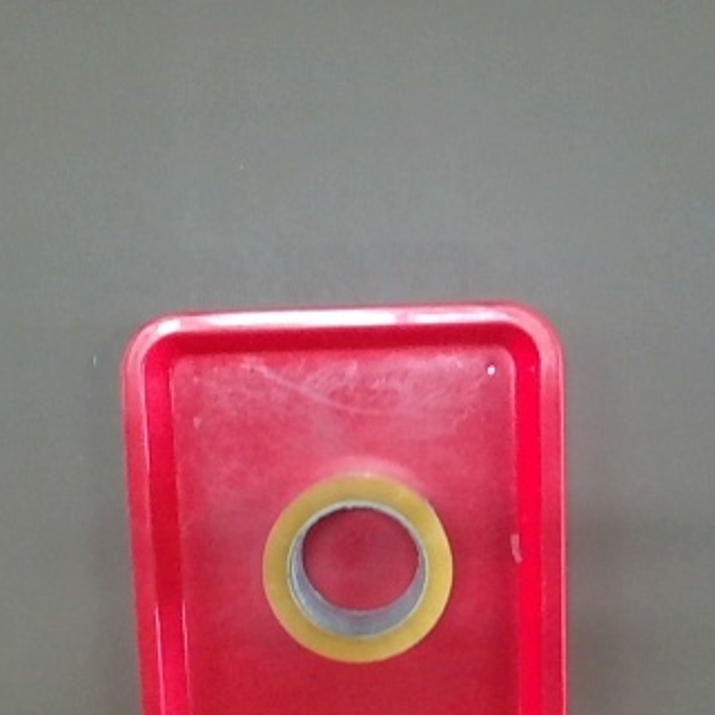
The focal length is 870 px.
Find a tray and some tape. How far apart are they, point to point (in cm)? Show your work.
Tray: at (161, 584), depth ≈ 54.2 cm
Tape: at (357, 566), depth ≈ 55.9 cm
Gap across the image ≈ 12.3 cm
Depth gap = 55.9 - 54.2 = 1.7 cm
Straight-line distance = √(gap across the image² + depth gap²) = √(12.3² + 1.7²) = 12.4 cm
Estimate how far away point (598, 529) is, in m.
0.55
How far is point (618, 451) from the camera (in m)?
0.55
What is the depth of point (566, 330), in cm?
54.0
